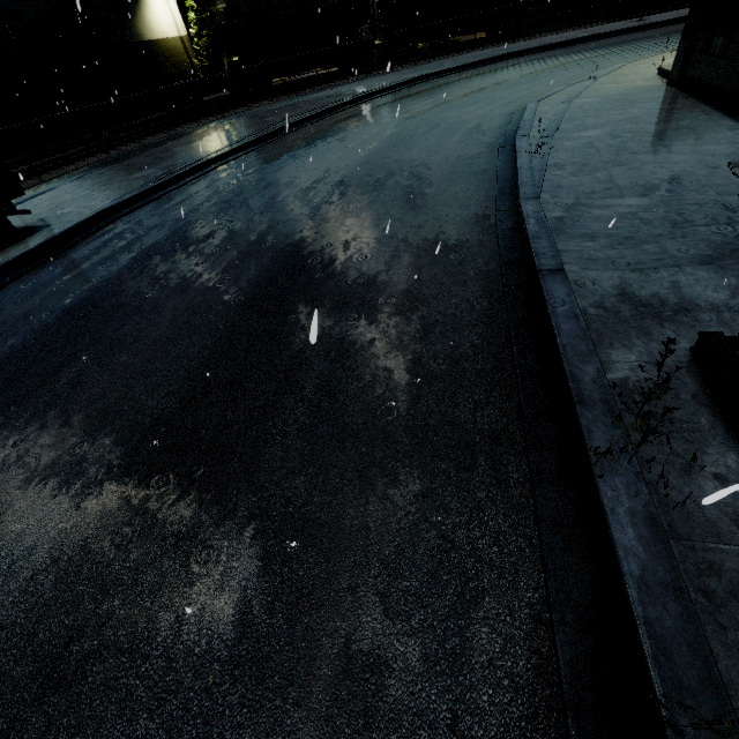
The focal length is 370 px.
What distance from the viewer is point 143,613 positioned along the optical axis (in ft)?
9.25

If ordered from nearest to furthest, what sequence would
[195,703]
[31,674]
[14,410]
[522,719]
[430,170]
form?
1. [522,719]
2. [195,703]
3. [31,674]
4. [14,410]
5. [430,170]

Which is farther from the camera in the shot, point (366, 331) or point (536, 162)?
point (536, 162)

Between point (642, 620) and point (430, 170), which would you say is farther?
point (430, 170)

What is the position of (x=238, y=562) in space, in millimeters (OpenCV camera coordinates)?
(-1060, 1564, 2988)

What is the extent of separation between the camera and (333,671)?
2.39 metres

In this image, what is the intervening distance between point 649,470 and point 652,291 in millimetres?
2533

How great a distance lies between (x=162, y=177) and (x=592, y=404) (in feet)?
48.6

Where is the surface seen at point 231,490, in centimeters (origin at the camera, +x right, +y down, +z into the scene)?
(-131, 114, 350)

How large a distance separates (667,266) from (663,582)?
3.94 meters

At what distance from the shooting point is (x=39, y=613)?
2941mm

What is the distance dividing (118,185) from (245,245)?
8.87 m

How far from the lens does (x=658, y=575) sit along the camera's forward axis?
224cm

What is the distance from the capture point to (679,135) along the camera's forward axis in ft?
25.5

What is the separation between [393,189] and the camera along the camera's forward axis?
8922 millimetres

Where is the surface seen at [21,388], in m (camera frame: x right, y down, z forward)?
(-4.97, 0.27, 5.27)

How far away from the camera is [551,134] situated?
30.2 feet

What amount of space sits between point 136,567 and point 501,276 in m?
5.44

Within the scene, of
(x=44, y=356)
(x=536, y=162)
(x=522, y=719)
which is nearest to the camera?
(x=522, y=719)

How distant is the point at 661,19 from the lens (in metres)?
23.8

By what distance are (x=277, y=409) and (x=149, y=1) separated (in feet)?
169

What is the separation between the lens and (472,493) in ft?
10.2

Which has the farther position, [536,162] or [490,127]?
[490,127]
